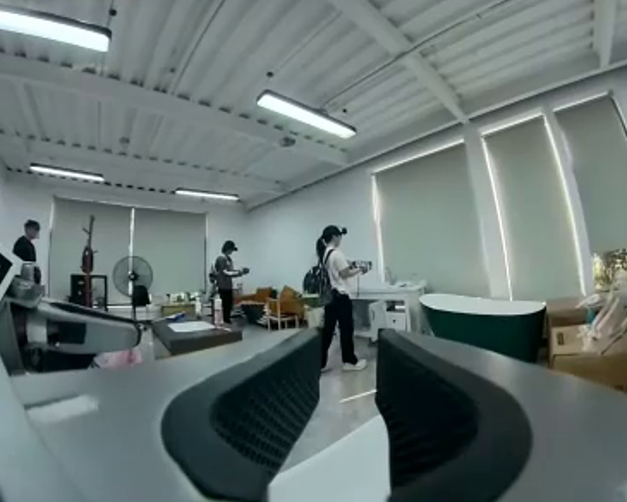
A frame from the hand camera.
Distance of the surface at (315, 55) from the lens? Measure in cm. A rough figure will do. Looks like 233 centimetres.
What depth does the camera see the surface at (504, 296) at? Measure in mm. Roughly 3149 millimetres.
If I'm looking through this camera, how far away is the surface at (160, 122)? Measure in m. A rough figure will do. 3.43 metres from the camera.
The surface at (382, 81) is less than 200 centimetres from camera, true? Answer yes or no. no
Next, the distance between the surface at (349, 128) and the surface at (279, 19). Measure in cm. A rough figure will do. I'd say 167 centimetres.
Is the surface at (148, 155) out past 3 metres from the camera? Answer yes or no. yes
